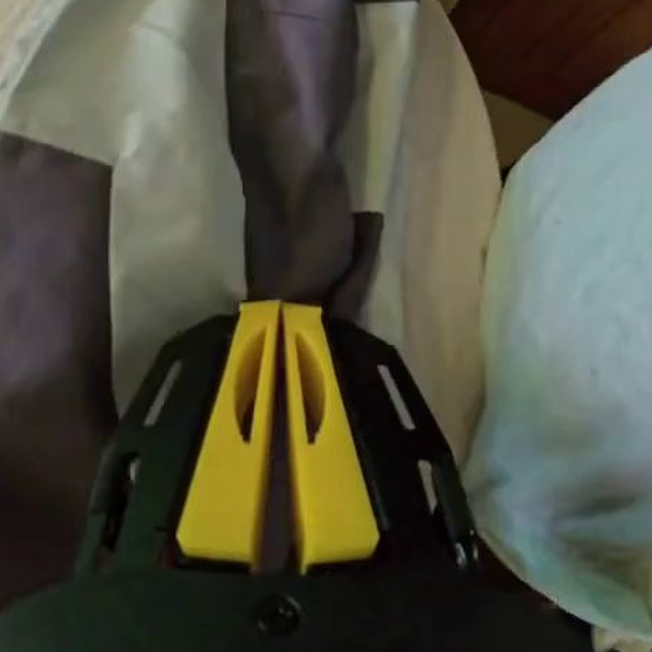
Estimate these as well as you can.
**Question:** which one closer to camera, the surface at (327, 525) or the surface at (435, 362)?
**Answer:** The surface at (327, 525) is in front.

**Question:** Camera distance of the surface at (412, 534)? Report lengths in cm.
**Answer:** Somewhere near 6.6 centimeters.

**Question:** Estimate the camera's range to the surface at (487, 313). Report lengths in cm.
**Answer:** Depth: 26.2 centimeters.

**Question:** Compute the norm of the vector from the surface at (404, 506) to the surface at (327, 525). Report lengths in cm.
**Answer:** roughly 1.5 centimeters

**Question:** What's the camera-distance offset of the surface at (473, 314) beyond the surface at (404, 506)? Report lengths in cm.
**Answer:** About 19.5 centimeters further away.

